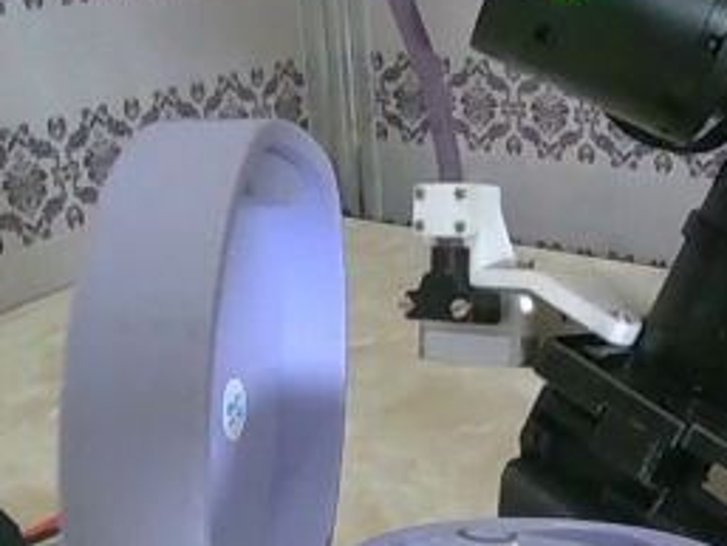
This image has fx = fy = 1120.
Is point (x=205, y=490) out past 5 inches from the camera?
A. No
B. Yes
A. No
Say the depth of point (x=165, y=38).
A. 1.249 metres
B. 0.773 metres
B. 0.773 metres
